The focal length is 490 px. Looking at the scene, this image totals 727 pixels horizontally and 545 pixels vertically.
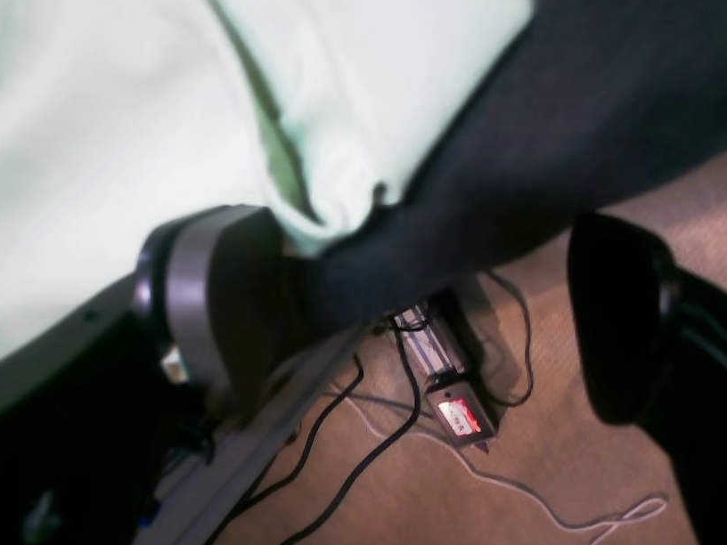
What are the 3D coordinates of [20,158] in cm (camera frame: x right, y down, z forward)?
(-9.4, -3.1, 14.6)

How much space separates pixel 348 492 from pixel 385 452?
0.533ft

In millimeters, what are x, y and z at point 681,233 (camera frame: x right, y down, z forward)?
(491, -60, 704)

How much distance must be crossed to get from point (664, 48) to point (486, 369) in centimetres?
90.8

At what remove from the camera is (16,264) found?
0.526ft

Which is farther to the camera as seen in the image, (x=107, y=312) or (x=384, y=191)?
(x=384, y=191)

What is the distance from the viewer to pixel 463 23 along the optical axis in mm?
96

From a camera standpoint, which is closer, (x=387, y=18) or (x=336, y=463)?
(x=387, y=18)

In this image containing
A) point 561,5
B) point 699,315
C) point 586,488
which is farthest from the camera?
point 586,488

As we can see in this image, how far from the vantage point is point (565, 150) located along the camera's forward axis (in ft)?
0.336

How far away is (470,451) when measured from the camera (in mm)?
1018

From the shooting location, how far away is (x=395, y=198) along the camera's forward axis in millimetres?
108

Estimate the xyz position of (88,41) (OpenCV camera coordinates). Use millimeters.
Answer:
(-65, -55, 126)

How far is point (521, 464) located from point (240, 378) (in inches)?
41.14

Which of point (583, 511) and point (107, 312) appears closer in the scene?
point (107, 312)

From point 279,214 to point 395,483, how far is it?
3.668ft

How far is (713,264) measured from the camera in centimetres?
70.0

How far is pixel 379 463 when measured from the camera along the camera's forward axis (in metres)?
1.105

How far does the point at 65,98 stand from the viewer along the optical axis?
0.440 ft

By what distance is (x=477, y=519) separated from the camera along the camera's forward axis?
3.514 feet

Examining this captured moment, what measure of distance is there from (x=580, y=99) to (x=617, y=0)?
0.019 metres

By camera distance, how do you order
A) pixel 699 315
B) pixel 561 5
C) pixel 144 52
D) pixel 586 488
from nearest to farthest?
pixel 699 315 < pixel 561 5 < pixel 144 52 < pixel 586 488
